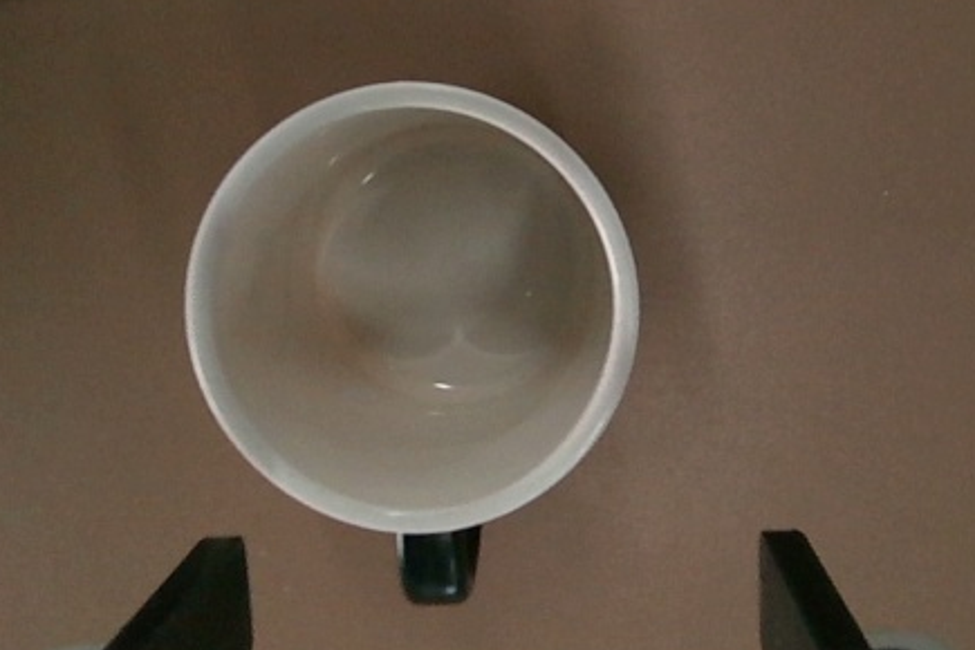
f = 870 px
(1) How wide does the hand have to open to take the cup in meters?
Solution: Looks like 0.097 m.
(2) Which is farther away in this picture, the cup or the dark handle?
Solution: The cup is the farther one.
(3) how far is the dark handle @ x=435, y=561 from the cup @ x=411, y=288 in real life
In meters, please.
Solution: Looks like 0.086 m.
